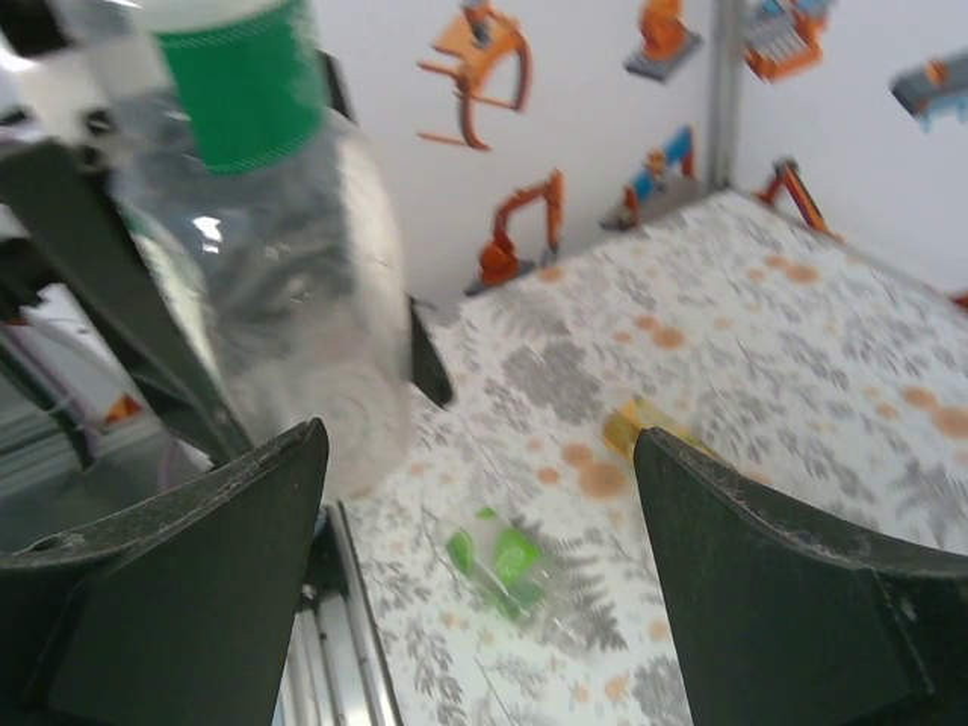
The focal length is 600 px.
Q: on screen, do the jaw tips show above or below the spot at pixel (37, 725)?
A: above
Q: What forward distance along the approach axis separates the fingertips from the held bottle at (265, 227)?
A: 2.8 cm
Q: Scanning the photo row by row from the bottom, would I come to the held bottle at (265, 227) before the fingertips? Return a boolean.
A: false
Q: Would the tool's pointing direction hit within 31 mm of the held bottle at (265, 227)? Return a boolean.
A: false
